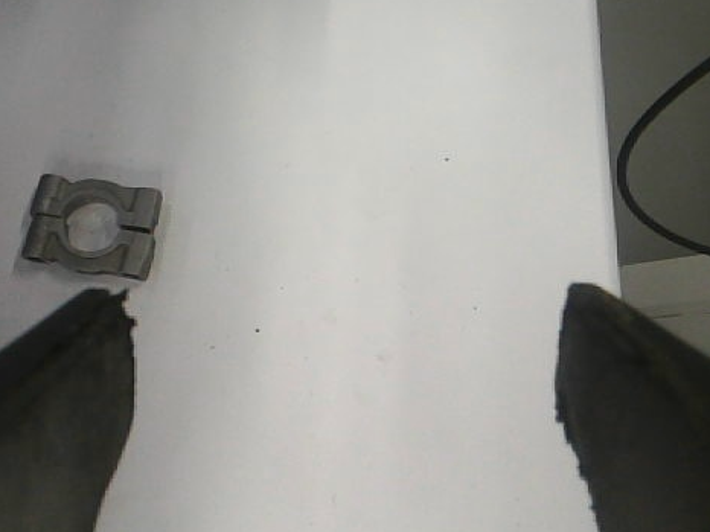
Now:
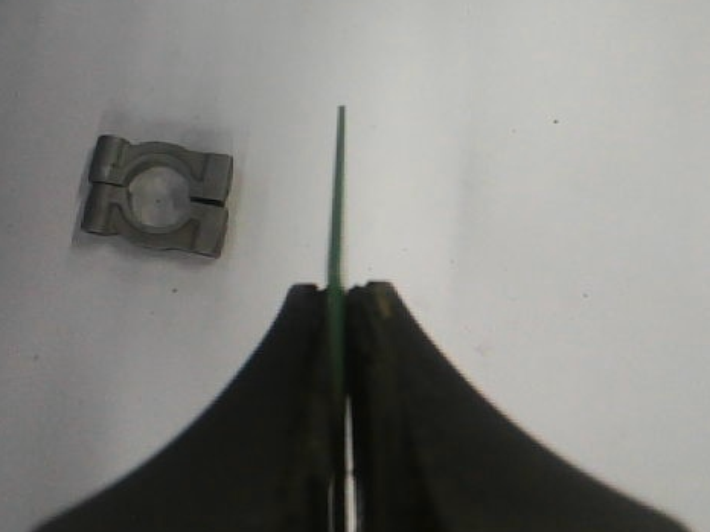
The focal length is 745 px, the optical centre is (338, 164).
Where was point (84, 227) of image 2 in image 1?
[24, 254]
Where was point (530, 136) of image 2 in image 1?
[425, 172]
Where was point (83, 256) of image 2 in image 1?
[23, 281]
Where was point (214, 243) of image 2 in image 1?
[140, 265]
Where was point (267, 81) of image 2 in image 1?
[193, 129]
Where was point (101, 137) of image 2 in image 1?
[43, 176]
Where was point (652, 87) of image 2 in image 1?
[530, 130]
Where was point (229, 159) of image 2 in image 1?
[156, 192]
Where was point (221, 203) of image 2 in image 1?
[148, 231]
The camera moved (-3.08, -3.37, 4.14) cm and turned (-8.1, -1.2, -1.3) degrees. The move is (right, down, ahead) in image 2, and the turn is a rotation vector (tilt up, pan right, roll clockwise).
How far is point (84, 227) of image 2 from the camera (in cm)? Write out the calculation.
Same point in image 1: (24, 254)
Lens distortion: small
Corrected for the turn = (24, 254) rotated by (8.1, 1.2, 1.3) degrees = (43, 141)
Disparity in y = 141 - 227 = -86 px
Pixels from centre = 141 - 164 = -23 px
Depth = (focal length * move down - pixels from centre * move ahead) / disparity = (745 * (-3.37) - (-23) * 4.14) / (-86) = (-2510.65 - (-95.22)) / (-86) = -2415.43 / (-86) = 28.1 cm
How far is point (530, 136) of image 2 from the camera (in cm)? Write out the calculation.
Same point in image 1: (425, 172)
Lens distortion: small
Corrected for the turn = (425, 172) rotated by (8.1, 1.2, 1.3) degrees = (443, 68)
Disparity in x = 443 - 530 = -87 px
Pixels from centre = 443 - 338 = 105 px
Depth = (focal length * move right - pixels from centre * move ahead) / disparity = (745 * (-3.08) - 105 * 4.14) / (-87) = (-2294.6 - 434.7) / (-87) = -2729.3 / (-87) = 31.4 cm
